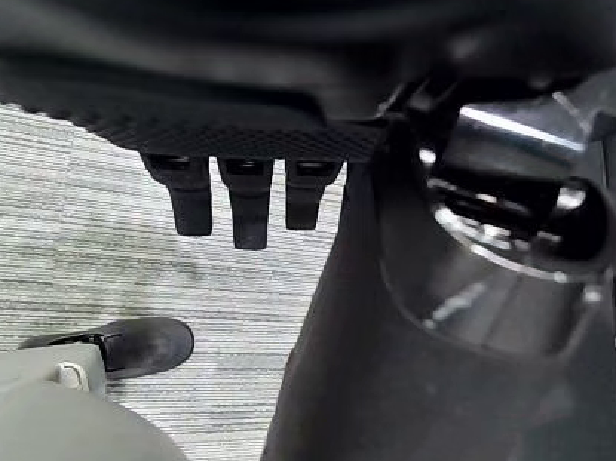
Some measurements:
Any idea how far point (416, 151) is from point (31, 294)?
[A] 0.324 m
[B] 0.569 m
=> B
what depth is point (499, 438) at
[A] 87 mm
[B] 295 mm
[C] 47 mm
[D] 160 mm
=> A
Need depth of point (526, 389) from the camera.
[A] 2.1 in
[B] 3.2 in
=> B
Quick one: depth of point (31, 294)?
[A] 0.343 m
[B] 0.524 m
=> B
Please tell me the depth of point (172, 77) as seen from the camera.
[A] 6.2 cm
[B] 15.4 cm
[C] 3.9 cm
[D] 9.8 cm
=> A
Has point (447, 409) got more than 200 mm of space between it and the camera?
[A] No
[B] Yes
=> A
